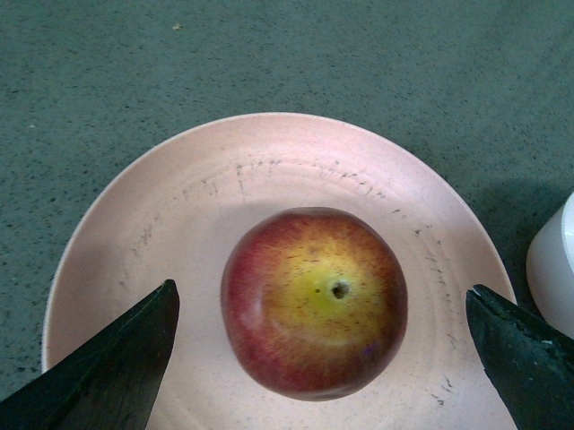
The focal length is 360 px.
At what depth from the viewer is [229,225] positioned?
209mm

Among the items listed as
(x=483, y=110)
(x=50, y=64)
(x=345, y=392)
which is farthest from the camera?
(x=483, y=110)

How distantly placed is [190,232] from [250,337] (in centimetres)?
9.7

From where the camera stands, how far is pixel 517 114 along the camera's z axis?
0.305m

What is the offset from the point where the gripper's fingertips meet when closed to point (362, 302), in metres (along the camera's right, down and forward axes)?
(0.017, 0.007, 0.021)

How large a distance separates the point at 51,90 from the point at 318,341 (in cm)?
25.6

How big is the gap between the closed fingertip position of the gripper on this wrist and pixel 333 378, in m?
0.036

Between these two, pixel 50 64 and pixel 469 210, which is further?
pixel 50 64

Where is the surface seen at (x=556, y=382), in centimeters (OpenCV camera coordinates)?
(5.4, 3.3, 7.1)

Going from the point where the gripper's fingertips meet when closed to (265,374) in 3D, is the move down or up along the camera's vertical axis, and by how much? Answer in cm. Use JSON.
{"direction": "down", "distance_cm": 3.2}

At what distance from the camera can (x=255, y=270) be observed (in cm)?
12.9

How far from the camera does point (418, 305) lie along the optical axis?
201 mm

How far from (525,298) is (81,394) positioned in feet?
0.795

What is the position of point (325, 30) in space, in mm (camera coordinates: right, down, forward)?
(36, -175, 329)

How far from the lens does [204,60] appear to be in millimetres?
285

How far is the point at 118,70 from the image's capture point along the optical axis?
26.8 centimetres

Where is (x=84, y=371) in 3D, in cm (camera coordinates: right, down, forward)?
(-3.8, 2.9, 6.7)

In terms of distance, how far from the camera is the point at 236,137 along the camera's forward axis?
0.225 m

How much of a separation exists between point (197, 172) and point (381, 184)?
0.117m

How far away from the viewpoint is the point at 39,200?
8.11 inches

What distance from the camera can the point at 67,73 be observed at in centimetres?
26.0

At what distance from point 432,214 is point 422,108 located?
116 mm

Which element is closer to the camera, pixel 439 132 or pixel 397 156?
pixel 397 156

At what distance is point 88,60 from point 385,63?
0.798ft

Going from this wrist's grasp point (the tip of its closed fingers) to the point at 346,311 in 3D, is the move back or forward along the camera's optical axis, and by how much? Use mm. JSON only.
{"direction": "forward", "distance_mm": 20}

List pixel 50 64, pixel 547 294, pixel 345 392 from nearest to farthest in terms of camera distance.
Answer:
pixel 345 392 < pixel 547 294 < pixel 50 64
